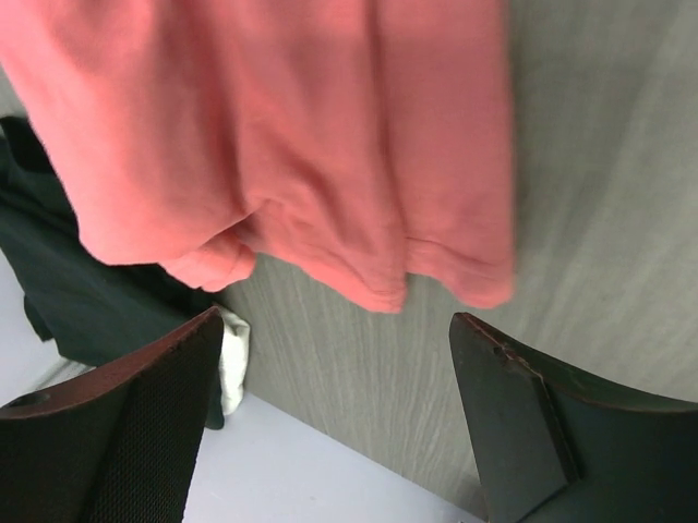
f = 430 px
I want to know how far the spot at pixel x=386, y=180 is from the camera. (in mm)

approximately 153 mm

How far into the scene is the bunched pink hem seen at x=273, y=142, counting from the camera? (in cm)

approximately 15.8 cm

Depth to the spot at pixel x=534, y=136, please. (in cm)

approximately 12.4 cm

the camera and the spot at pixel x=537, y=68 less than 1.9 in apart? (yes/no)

no

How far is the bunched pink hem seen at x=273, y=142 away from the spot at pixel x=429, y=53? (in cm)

approximately 6.6 cm

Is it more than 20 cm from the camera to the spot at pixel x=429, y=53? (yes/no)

no

